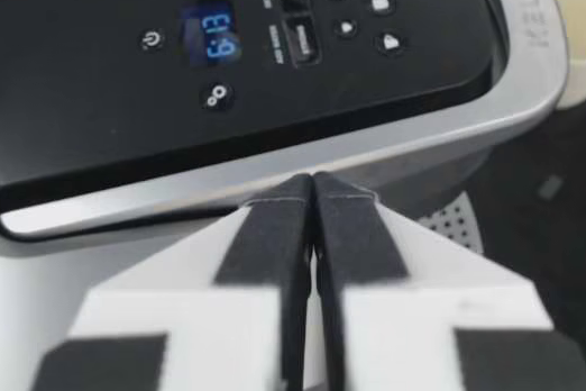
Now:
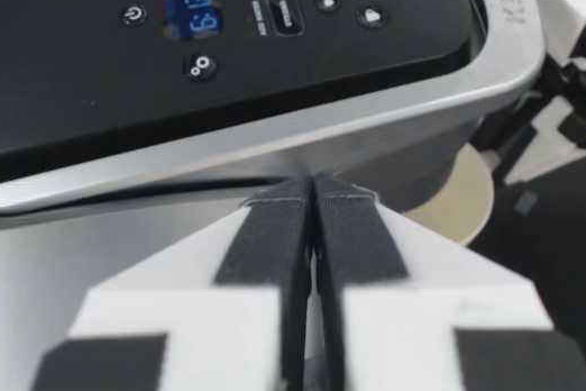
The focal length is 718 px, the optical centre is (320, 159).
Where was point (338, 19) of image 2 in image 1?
[356, 46]
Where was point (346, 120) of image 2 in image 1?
[361, 152]
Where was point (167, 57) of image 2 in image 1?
[185, 85]
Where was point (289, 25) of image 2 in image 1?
[306, 52]
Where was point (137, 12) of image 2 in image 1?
[155, 38]
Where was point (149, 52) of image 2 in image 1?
[167, 78]
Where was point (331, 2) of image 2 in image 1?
[349, 28]
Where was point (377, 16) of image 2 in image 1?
[396, 42]
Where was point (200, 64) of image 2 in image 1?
[216, 94]
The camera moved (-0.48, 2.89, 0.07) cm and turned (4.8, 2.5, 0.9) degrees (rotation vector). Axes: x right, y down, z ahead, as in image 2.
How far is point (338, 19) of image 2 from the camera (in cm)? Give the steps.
Match in image 1: (356, 46)
Lens distortion: small
Corrected for the turn = (356, 46) rotated by (-4.8, -2.5, -0.9) degrees = (323, 107)
Parallax in y = 107 - 19 = 88 px
Pixels from centre = 107 - 159 = -52 px
Depth = (focal length · move down - pixels from centre · move ahead) / parallax = (718 · 2.89 - (-52) · 0.07) / 88 = (2075.02 - (-3.64)) / 88 = 2078.66 / 88 = 23.6 cm
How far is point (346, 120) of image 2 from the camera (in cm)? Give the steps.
Match in image 1: (361, 152)
Lens distortion: small
Corrected for the turn = (361, 152) rotated by (-4.8, -2.5, -0.9) degrees = (330, 212)
Parallax in y = 212 - 120 = 92 px
Pixels from centre = 212 - 159 = 53 px
Depth = (focal length · move down - pixels from centre · move ahead) / parallax = (718 · 2.89 - 53 · 0.07) / 92 = (2075.02 - 3.71) / 92 = 2071.31 / 92 = 22.5 cm
